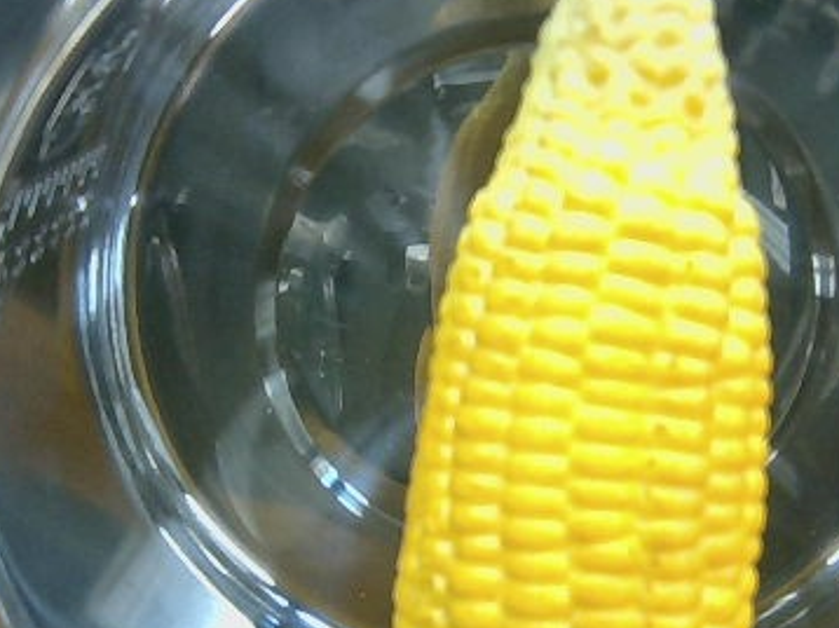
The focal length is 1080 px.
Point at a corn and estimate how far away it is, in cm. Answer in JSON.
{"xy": [582, 542], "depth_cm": 13.0}
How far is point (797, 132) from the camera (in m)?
0.234
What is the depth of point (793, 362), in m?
0.257
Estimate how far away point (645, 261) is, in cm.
12.6
